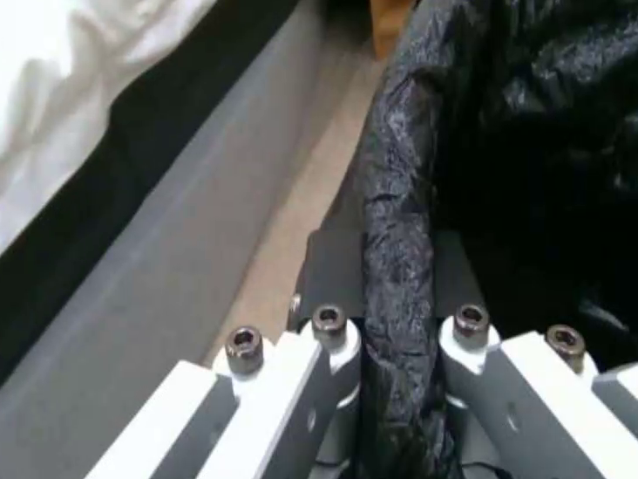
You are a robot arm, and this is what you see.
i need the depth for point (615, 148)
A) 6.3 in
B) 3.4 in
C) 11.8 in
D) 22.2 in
A) 6.3 in
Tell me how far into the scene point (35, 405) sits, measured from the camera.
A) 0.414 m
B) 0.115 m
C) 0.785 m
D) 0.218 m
A) 0.414 m
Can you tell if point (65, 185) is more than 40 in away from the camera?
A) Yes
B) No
B) No
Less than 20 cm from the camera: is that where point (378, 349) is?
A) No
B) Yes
B) Yes
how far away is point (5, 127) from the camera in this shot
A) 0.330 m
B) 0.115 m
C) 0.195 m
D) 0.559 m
A) 0.330 m
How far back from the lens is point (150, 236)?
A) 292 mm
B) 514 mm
B) 514 mm
